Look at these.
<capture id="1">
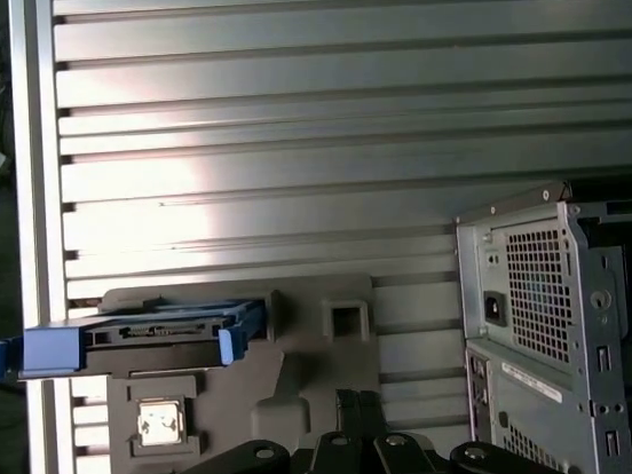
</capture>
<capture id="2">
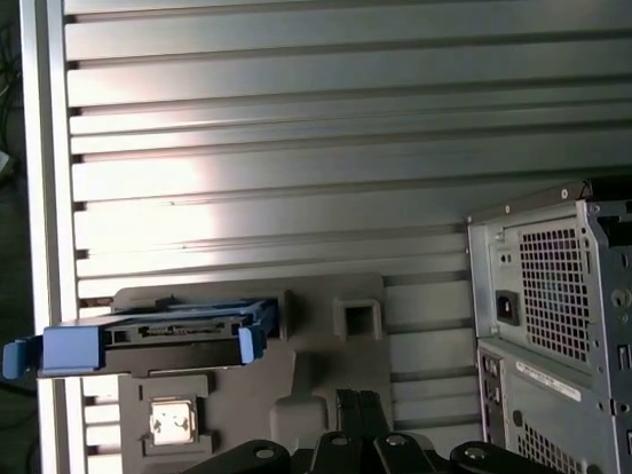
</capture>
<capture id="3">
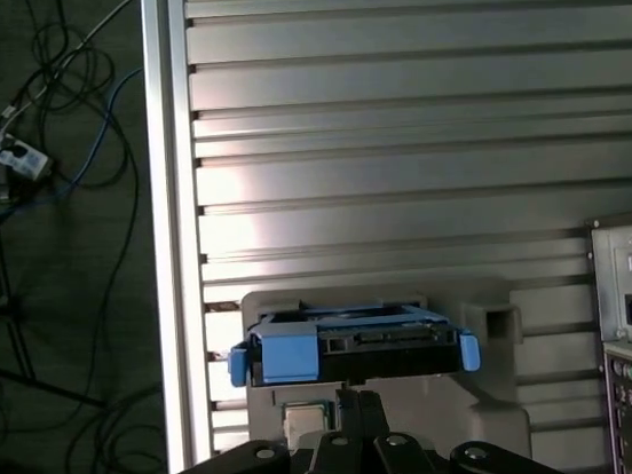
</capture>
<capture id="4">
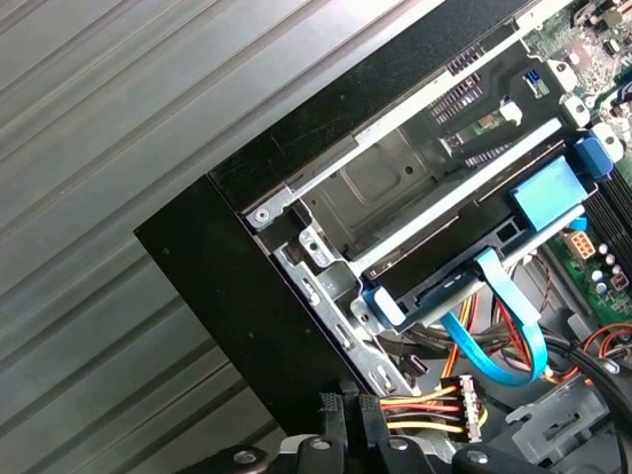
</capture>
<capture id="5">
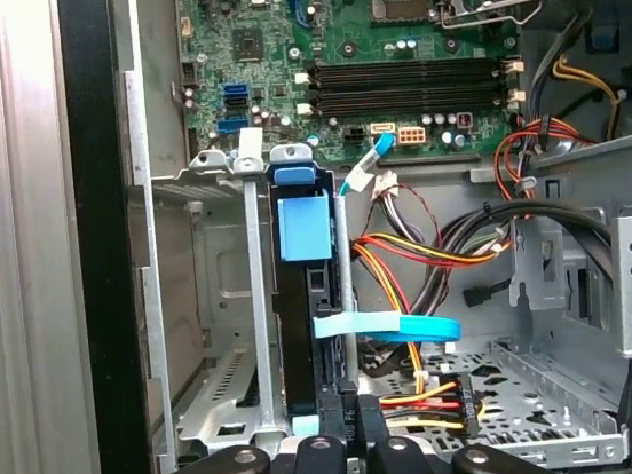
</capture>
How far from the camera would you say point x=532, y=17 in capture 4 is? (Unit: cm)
17.2

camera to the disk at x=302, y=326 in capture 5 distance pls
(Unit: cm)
19.5

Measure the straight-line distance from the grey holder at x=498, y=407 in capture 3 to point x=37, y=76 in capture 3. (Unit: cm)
140.8

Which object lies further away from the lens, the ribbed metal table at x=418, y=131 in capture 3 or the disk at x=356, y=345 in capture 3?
ribbed metal table

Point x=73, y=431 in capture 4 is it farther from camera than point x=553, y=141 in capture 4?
yes

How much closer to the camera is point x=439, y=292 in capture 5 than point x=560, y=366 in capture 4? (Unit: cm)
4.5

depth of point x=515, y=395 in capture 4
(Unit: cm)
34.0

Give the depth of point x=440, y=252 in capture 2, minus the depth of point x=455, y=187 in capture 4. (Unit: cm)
18.4

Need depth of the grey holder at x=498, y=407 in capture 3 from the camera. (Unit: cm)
23.0

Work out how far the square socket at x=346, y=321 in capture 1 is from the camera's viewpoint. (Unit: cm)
35.4

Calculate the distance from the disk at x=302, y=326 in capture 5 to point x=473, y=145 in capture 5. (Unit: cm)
21.1

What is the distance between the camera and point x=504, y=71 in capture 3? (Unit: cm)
38.3

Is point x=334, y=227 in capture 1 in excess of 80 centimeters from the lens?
no

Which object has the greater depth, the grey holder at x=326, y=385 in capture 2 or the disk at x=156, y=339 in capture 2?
grey holder

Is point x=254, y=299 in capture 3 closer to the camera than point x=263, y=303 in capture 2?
no

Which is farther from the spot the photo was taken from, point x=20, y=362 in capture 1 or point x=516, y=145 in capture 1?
point x=516, y=145 in capture 1

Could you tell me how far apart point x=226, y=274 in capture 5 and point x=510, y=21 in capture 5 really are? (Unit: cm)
27.9

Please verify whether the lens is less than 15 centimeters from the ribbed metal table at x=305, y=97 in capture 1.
no

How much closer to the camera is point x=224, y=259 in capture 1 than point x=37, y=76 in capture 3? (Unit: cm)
85.1

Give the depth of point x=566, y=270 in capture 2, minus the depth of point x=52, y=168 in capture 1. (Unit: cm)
-12.5

